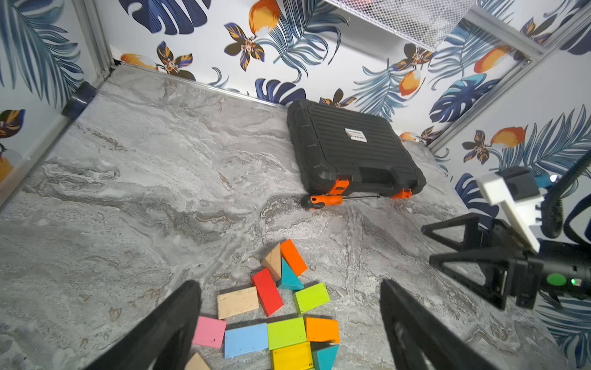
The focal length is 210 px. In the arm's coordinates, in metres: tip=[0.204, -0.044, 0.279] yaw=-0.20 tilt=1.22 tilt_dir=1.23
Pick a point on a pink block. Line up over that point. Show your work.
Pink block: pixel (210, 330)
Going straight down, the gripper lands at: (222, 343)
Error right in the picture: about -0.019 m
Error up in the picture: about 0.013 m
Picture right, in the arm's axes = (cos(yaw), sin(yaw)) = (cos(-0.20), sin(-0.20)) = (0.980, -0.199)
Picture up, in the arm's axes = (-sin(yaw), cos(yaw)) = (0.199, 0.980)
Move = error right * picture right + error up * picture up = -0.019 * (0.980, -0.199) + 0.013 * (0.199, 0.980) = (-0.016, 0.017) m
Goal = tip + move = (0.204, -0.044) + (-0.016, 0.017) = (0.188, -0.027) m
Length of the move = sqrt((-0.016)^2 + 0.017^2) = 0.023 m
Lined up already (within 0.02 m)? 0.023 >= 0.02, so no
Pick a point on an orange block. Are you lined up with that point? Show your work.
Orange block: pixel (294, 260)
Going straight down, the gripper lands at: (222, 343)
Error right in the picture: about 0.104 m
Error up in the picture: about 0.118 m
Picture right, in the arm's axes = (cos(yaw), sin(yaw)) = (cos(-0.20), sin(-0.20)) = (0.980, -0.199)
Picture up, in the arm's axes = (-sin(yaw), cos(yaw)) = (0.199, 0.980)
Move = error right * picture right + error up * picture up = 0.104 * (0.980, -0.199) + 0.118 * (0.199, 0.980) = (0.125, 0.095) m
Goal = tip + move = (0.204, -0.044) + (0.125, 0.095) = (0.329, 0.051) m
Length of the move = sqrt(0.125^2 + 0.095^2) = 0.157 m
Lined up (within 0.02 m)? 0.157 >= 0.02, so no
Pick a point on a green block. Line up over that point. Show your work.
Green block: pixel (286, 332)
Going straight down, the gripper lands at: (222, 343)
Error right in the picture: about 0.092 m
Error up in the picture: about 0.016 m
Picture right, in the arm's axes = (cos(yaw), sin(yaw)) = (cos(-0.20), sin(-0.20)) = (0.980, -0.199)
Picture up, in the arm's axes = (-sin(yaw), cos(yaw)) = (0.199, 0.980)
Move = error right * picture right + error up * picture up = 0.092 * (0.980, -0.199) + 0.016 * (0.199, 0.980) = (0.093, -0.003) m
Goal = tip + move = (0.204, -0.044) + (0.093, -0.003) = (0.297, -0.047) m
Length of the move = sqrt(0.093^2 + (-0.003)^2) = 0.093 m
Lined up already (within 0.02 m)? 0.093 >= 0.02, so no
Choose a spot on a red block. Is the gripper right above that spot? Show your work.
Red block: pixel (271, 301)
Going straight down, the gripper lands at: (222, 343)
Error right in the picture: about 0.066 m
Error up in the picture: about 0.052 m
Picture right, in the arm's axes = (cos(yaw), sin(yaw)) = (cos(-0.20), sin(-0.20)) = (0.980, -0.199)
Picture up, in the arm's axes = (-sin(yaw), cos(yaw)) = (0.199, 0.980)
Move = error right * picture right + error up * picture up = 0.066 * (0.980, -0.199) + 0.052 * (0.199, 0.980) = (0.075, 0.038) m
Goal = tip + move = (0.204, -0.044) + (0.075, 0.038) = (0.279, -0.006) m
Length of the move = sqrt(0.075^2 + 0.038^2) = 0.084 m
Lined up (within 0.02 m)? 0.084 >= 0.02, so no
